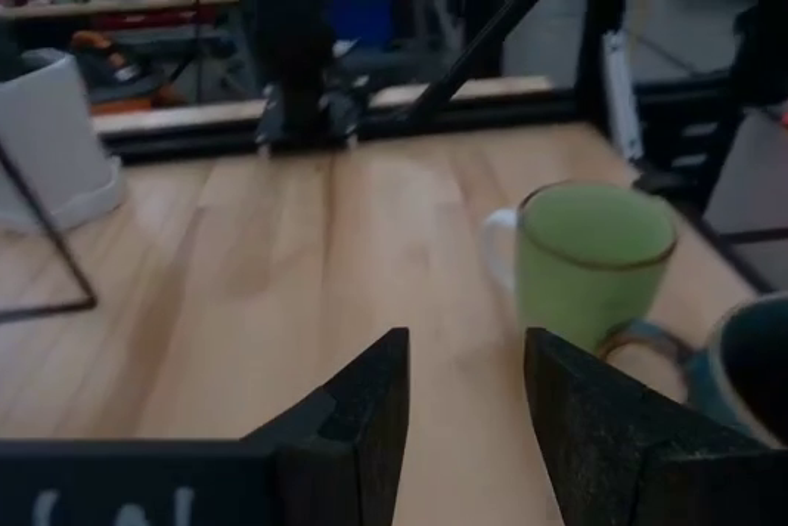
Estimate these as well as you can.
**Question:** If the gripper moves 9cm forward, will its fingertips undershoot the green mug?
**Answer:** yes

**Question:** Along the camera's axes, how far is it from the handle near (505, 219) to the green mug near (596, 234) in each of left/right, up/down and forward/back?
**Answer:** 6cm to the right, then 1cm down, then 0cm forward

